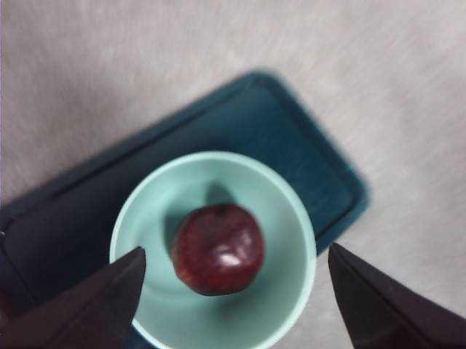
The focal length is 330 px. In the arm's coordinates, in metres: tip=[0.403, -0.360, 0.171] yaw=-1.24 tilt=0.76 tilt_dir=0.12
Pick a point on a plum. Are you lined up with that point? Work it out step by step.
Plum: at (217, 249)
Going straight down, the gripper lands at: (212, 276)
Offset right in the image ≈ 0.002 m
Offset up in the image ≈ 0.016 m
Image right, in the arm's axes = (cos(yaw), sin(yaw)) = (cos(-1.24), sin(-1.24)) = (0.325, -0.946)
Image up, in the arm's axes = (-sin(yaw), cos(yaw)) = (0.946, 0.325)
Move = offset right · image right + offset up · image up = 0.002 · (0.325, -0.946) + 0.016 · (0.946, 0.325) = (0.016, 0.003) m
Goal = tip + move = (0.403, -0.360) + (0.016, 0.003) = (0.419, -0.357) m
Length of the move = √(0.016² + 0.003²) = 0.016 m
Lined up (within 0.02 m)? 0.016 < 0.02, so yes
